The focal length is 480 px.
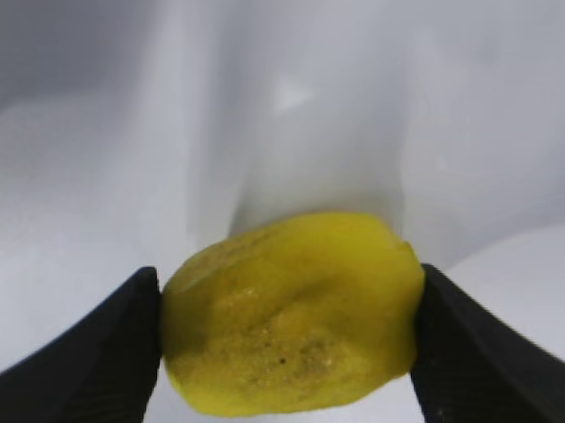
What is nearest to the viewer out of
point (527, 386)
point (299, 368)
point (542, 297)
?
point (527, 386)

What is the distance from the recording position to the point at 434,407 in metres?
0.102

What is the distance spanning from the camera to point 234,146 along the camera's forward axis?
0.475ft

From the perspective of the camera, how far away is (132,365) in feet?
0.313

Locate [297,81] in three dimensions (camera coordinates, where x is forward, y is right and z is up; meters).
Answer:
(0.135, 0.004, 0.037)

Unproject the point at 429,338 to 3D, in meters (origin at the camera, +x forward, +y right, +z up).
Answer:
(0.103, 0.031, -0.027)

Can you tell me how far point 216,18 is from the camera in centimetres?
13.3

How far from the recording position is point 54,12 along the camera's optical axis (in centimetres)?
14.2

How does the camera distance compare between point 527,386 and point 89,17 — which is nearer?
point 527,386

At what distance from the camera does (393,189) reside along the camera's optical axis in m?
0.139

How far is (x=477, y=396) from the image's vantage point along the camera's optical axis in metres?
0.080

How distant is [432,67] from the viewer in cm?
12.7

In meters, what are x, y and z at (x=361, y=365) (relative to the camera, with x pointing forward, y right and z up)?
(0.101, 0.017, -0.032)

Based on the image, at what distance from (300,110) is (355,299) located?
60 mm

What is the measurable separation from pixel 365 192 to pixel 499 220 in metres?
0.038

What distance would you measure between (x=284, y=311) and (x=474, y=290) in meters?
0.070

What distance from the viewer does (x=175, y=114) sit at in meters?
0.144

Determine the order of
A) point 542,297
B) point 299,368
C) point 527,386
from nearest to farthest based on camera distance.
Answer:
point 527,386 → point 299,368 → point 542,297

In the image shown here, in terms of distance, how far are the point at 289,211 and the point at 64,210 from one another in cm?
7.7

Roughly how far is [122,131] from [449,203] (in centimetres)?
10.1

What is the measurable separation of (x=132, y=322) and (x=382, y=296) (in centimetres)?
5.2

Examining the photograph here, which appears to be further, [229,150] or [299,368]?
[229,150]

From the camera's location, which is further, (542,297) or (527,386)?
(542,297)
